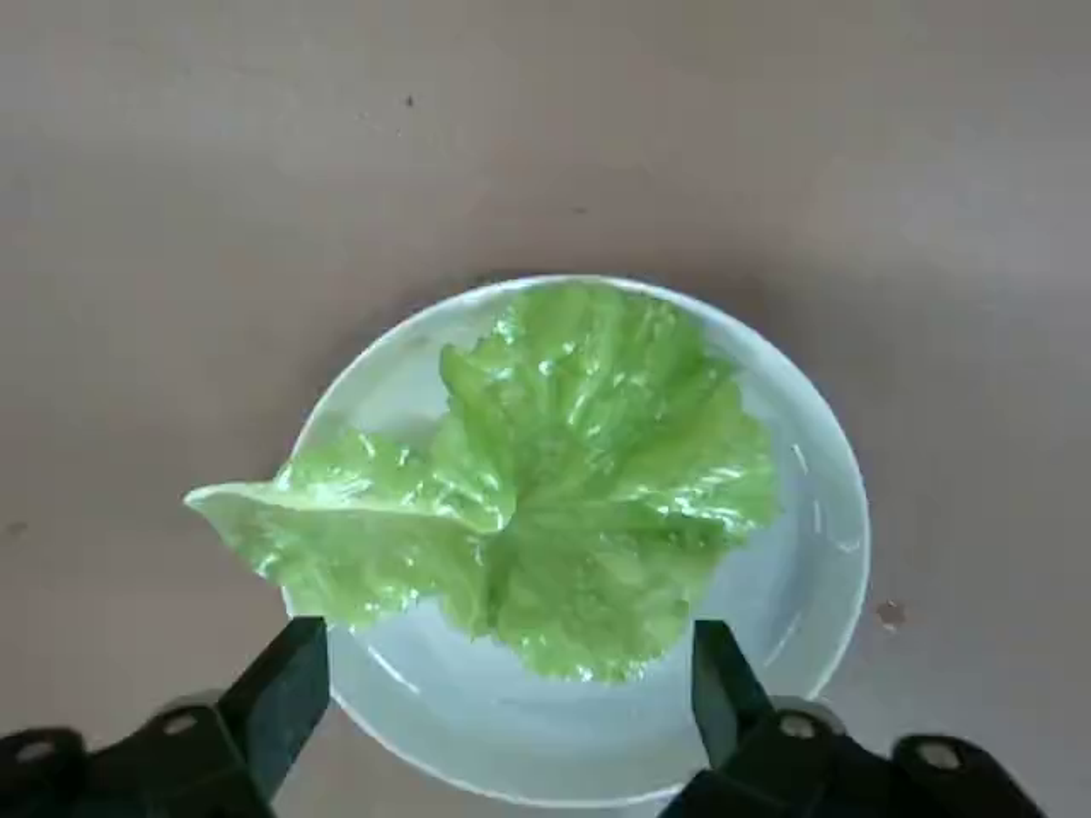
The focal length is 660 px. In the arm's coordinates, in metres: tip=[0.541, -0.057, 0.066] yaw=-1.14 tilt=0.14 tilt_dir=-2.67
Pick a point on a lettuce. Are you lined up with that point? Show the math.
Lettuce: at (531, 484)
Spot straight below the gripper: (524, 533)
Error right in the picture ≈ 0.003 m
Error up in the picture ≈ 0.018 m
Picture right, in the arm's axes = (cos(yaw), sin(yaw)) = (cos(-1.14), sin(-1.14)) = (0.418, -0.909)
Picture up, in the arm's axes = (-sin(yaw), cos(yaw)) = (0.909, 0.418)
Move = error right · picture right + error up · picture up = 0.003 · (0.418, -0.909) + 0.018 · (0.909, 0.418) = (0.018, 0.005) m
New position = tip + move = (0.541, -0.057) + (0.018, 0.005) = (0.559, -0.052) m
Length of the move = √(0.018² + 0.005²) = 0.019 m
Lined up (within 0.02 m)? 0.019 < 0.02, so yes
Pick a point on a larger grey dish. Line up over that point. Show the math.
Larger grey dish: at (800, 547)
Spot straight below the gripper: (524, 533)
Error right in the picture ≈ 0.089 m
Error up in the picture ≈ -0.006 m
Picture right, in the arm's axes = (cos(yaw), sin(yaw)) = (cos(-1.14), sin(-1.14)) = (0.418, -0.909)
Picture up, in the arm's axes = (-sin(yaw), cos(yaw)) = (0.909, 0.418)
Move = error right · picture right + error up · picture up = 0.089 · (0.418, -0.909) + (-0.006) · (0.909, 0.418) = (0.032, -0.083) m
New position = tip + move = (0.541, -0.057) + (0.032, -0.083) = (0.573, -0.140) m
Length of the move = √(0.032² + (-0.083)²) = 0.089 m
Lined up before the move (within 0.02 m)? 0.089 ≥ 0.02, so no
